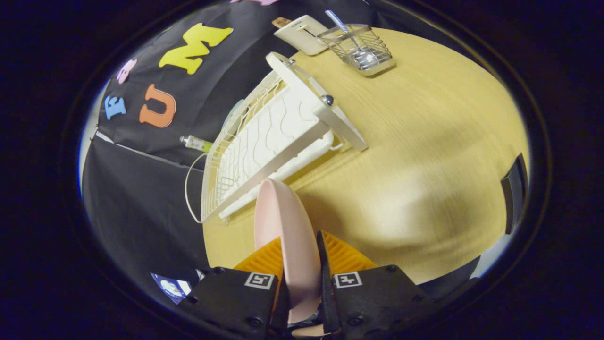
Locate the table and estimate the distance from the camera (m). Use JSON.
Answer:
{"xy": [415, 155], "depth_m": 0.122}

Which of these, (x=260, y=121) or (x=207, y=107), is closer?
(x=260, y=121)

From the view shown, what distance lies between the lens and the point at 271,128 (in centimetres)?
34.3

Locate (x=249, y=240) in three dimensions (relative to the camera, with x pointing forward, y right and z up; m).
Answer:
(0.279, -0.120, -0.161)

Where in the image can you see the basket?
(361, 49)

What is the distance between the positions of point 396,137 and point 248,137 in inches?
15.62

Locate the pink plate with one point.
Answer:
(288,236)

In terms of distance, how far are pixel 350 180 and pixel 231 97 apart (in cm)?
78.9

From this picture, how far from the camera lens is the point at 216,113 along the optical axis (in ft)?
2.247

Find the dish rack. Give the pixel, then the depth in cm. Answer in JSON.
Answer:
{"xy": [264, 142], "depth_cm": 34.7}

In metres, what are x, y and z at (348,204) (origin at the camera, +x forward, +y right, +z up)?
(0.162, 0.046, -0.039)

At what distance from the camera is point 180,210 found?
2.345ft

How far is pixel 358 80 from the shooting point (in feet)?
0.627

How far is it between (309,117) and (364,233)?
0.213m

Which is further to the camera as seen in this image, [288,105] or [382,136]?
[288,105]

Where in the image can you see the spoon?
(347, 35)

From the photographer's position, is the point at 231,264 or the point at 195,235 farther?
the point at 195,235

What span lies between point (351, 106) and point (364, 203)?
15.0 cm

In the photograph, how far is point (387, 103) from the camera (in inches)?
6.03

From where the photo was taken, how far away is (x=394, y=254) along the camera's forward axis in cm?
10.9

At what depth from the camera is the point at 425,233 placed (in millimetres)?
95

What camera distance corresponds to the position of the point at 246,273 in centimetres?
6.2
